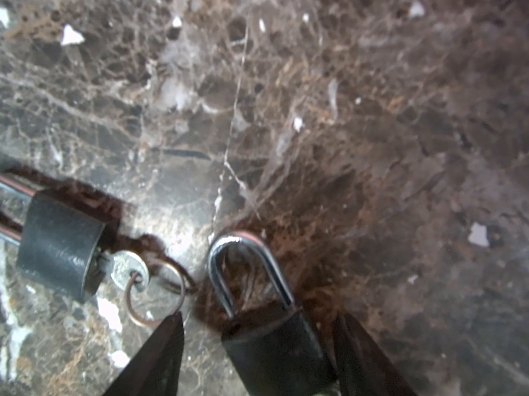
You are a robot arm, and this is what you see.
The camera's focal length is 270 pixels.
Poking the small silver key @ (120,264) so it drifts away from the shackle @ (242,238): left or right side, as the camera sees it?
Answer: right
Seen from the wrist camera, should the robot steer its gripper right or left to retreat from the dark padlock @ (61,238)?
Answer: right
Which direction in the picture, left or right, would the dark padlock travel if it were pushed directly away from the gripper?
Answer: left
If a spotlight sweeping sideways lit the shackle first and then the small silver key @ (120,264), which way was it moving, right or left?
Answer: left
